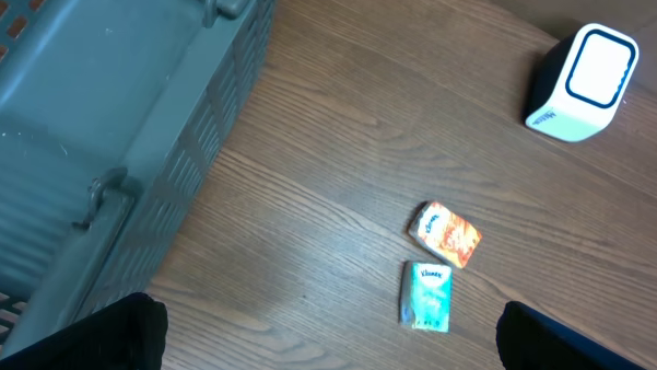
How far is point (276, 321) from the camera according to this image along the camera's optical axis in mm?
401

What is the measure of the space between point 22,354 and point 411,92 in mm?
473

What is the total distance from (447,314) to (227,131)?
0.32 m

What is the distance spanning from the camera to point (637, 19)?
1.502ft

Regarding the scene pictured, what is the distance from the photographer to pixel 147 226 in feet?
0.78

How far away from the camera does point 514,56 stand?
0.51m

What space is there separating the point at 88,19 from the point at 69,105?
4.18 inches

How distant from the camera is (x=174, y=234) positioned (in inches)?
14.94

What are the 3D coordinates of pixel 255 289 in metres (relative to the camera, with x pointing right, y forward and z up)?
(-0.084, 0.403, -0.119)

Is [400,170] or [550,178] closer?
[400,170]

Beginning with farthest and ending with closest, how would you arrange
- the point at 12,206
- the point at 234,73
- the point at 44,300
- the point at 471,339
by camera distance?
the point at 471,339, the point at 12,206, the point at 234,73, the point at 44,300

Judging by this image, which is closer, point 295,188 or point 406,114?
point 295,188

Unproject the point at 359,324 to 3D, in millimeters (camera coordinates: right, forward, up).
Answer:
(36, 414, -164)

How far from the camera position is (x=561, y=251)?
1.551 feet

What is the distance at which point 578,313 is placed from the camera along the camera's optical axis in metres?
0.46

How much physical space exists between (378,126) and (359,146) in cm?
3.8

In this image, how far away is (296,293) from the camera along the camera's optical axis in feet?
1.34

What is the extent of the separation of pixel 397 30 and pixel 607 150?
35.3 centimetres

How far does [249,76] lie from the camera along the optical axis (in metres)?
0.35

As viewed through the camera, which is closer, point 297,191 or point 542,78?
point 297,191

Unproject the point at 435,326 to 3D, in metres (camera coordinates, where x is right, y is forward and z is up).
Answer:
(0.120, 0.396, -0.160)

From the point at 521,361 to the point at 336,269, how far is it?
1.128ft

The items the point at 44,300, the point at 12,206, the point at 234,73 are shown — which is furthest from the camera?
the point at 12,206
